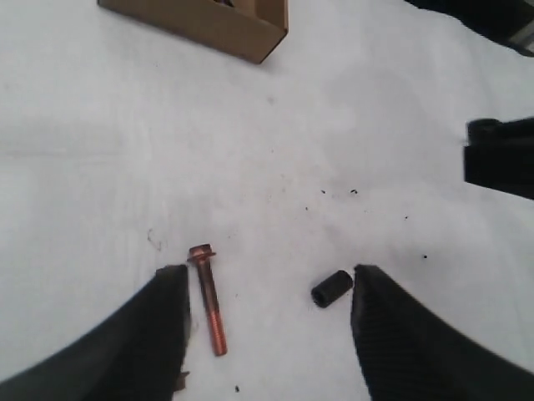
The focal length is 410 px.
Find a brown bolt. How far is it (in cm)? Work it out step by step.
Location: (201, 254)
Edges: (198, 245), (226, 345)
Size in the image = sqrt((226 - 198)^2 + (345 - 245)^2) = 104 px
Real size: about 7.1 cm
Distance from the camera = focal length * real size / size in the image = 410 * 7.1 / 104 = 28.0 cm
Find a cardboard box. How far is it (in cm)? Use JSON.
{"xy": [247, 29], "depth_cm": 36.3}
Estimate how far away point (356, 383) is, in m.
0.335
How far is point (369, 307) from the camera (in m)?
0.103
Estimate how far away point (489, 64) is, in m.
0.680
